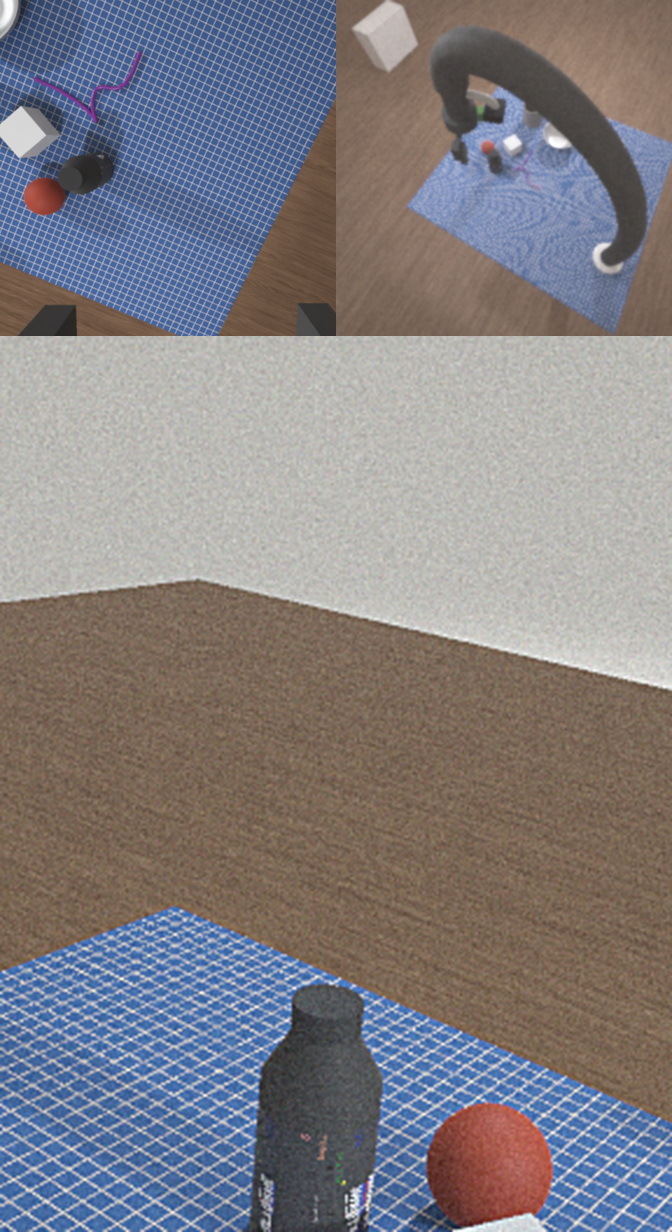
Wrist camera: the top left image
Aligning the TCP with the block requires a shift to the left.
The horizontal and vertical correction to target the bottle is 12.9 centimeters left and 2.7 centimeters up.
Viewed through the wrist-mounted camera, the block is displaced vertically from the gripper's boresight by 8.1 centimeters up.
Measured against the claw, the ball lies left.
